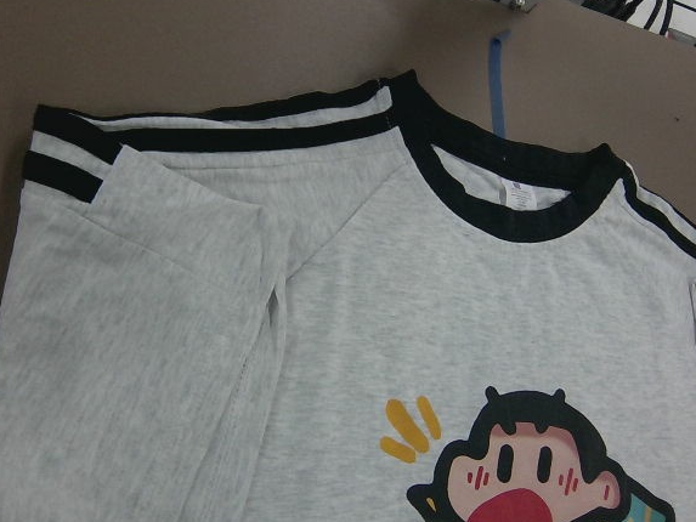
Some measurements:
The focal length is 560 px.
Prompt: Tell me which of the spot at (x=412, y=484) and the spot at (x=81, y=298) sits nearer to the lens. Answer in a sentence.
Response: When the spot at (x=412, y=484) and the spot at (x=81, y=298) are compared by distance to the camera, the closer is the spot at (x=81, y=298).

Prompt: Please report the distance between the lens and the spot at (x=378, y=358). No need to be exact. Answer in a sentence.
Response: The depth of the spot at (x=378, y=358) is 0.30 meters.

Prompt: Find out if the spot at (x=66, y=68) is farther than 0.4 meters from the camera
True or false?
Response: false

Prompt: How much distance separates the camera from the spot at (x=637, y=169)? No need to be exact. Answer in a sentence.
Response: From the lens, the spot at (x=637, y=169) is about 0.42 meters away.

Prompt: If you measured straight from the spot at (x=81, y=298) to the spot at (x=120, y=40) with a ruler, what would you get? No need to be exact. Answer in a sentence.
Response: The Euclidean distance from the spot at (x=81, y=298) to the spot at (x=120, y=40) measures 0.13 meters.

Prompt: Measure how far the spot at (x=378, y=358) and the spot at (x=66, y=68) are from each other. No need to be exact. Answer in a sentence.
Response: As the crow flies, the spot at (x=378, y=358) to the spot at (x=66, y=68) is 0.21 meters.

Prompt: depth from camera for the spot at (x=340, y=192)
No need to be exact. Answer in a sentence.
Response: From the lens, the spot at (x=340, y=192) is about 0.31 meters away.

